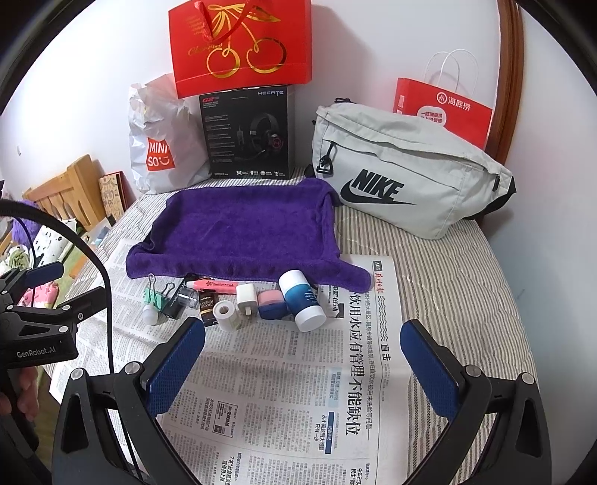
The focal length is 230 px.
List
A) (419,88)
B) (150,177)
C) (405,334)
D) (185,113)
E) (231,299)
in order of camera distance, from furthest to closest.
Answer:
(150,177)
(185,113)
(419,88)
(231,299)
(405,334)

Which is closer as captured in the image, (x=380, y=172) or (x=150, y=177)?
(x=380, y=172)

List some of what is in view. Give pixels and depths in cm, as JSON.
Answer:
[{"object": "white charger", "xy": [246, 299], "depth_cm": 27.8}, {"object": "grey Nike bag", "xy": [403, 168], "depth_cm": 35.1}, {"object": "blue-white bottle", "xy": [303, 300], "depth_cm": 26.8}, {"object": "towel", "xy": [239, 231], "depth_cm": 40.0}, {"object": "red paper bag", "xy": [444, 112], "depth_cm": 35.8}]

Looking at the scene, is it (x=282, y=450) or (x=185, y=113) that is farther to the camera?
(x=185, y=113)

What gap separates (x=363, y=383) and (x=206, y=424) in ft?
0.59

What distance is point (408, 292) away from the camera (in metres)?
0.31

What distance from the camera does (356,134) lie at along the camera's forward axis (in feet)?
1.24

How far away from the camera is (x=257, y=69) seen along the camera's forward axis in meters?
0.35

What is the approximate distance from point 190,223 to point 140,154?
0.27m

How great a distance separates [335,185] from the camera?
435mm

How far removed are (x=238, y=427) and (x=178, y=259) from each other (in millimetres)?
246

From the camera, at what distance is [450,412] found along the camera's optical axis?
0.175ft

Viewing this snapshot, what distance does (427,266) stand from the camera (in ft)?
1.14

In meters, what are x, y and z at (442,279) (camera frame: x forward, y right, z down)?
(0.327, 0.229, 0.042)

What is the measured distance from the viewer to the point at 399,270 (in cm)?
34.2

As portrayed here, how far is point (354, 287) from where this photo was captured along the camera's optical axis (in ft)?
1.01

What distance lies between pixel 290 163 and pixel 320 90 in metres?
0.20

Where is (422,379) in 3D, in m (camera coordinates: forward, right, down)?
(0.079, 0.051, 0.054)
